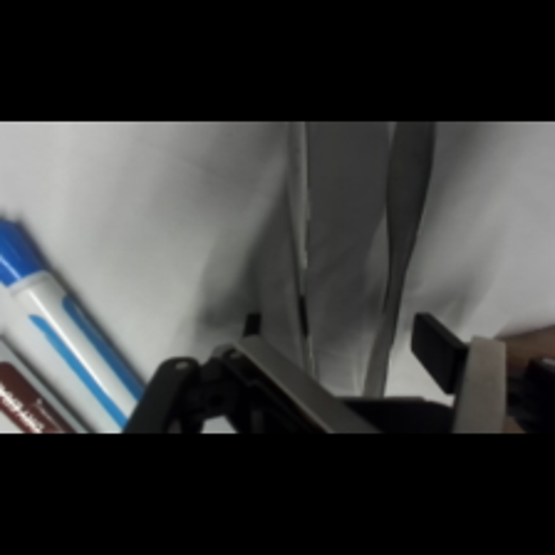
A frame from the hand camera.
I want to know how far the spot at pixel [286, 320] is from the camera. Measure in mm. Reply in plain English. -> Roughly 163 mm.
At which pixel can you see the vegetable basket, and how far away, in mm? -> I can't find the vegetable basket in this picture.
Depth estimate for the blue-and-white tube, please. Measure in mm. Reply in plain English. -> Maybe 136 mm.
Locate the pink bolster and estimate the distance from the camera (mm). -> This photo doesn't show any pink bolster.
